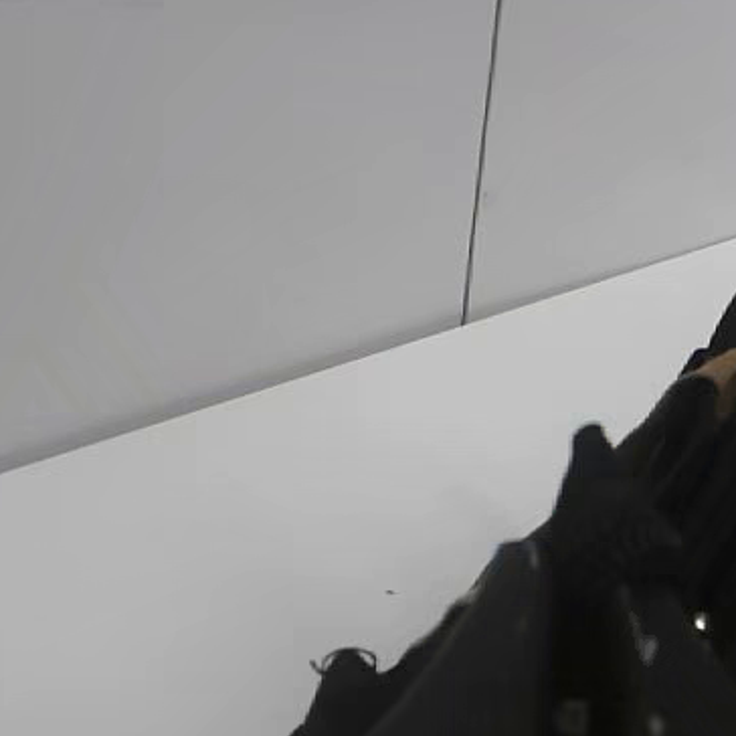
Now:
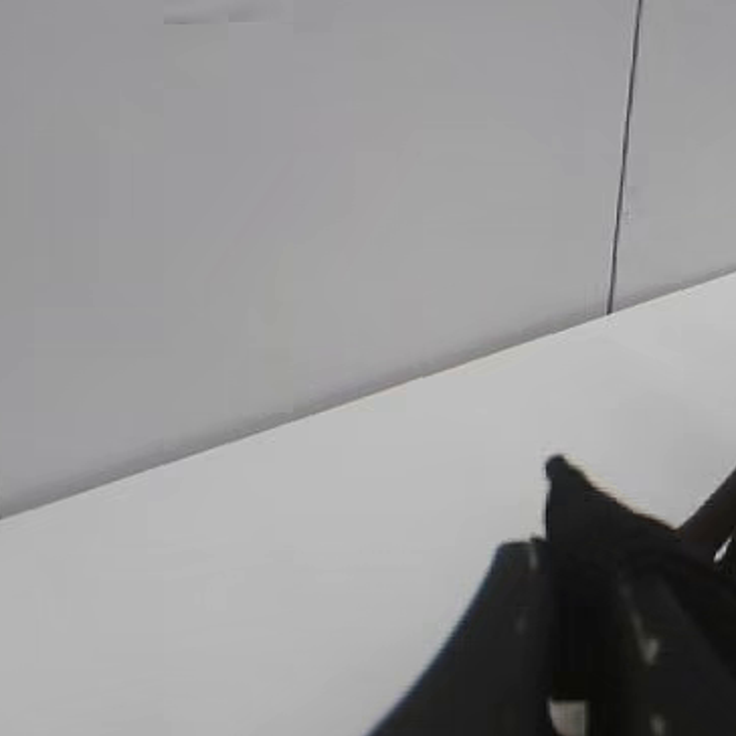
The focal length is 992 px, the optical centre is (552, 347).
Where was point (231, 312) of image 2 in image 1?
[42, 315]
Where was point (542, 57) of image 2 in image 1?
[396, 55]
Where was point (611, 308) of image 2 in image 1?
[465, 319]
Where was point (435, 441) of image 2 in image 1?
[275, 457]
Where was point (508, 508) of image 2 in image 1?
[353, 527]
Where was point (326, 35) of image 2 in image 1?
[157, 15]
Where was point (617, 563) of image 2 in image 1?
on the gripper
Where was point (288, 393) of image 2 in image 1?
[108, 405]
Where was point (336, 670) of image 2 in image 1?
[156, 710]
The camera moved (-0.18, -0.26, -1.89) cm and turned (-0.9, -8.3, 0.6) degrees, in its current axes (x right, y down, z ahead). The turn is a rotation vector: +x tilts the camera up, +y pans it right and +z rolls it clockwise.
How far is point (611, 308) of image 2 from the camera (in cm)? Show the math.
Same point in image 1: (465, 319)
Lens distortion: small
Corrected for the turn = (465, 319) rotated by (0.9, 8.3, -0.6) degrees = (609, 304)
Parallax in y = 304 - 308 = -4 px, too small to triangulate
Depth by eye ~ 69.5 cm
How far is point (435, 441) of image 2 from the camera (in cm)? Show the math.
Same point in image 1: (275, 457)
Lens distortion: small
Corrected for the turn = (275, 457) rotated by (0.9, 8.3, -0.6) degrees = (426, 440)
Parallax in x = 426 - 435 = -9 px, too small to triangulate
Depth by eye ~ 57.0 cm
